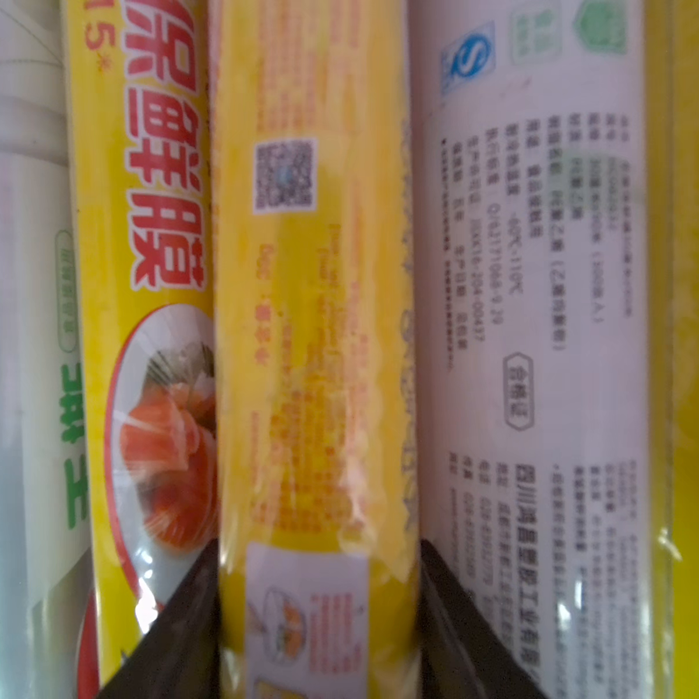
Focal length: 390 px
Measured at the fingertips, my distance to the yellow plastic-wrap roll at column 310, row 141 is 3.5 inches.
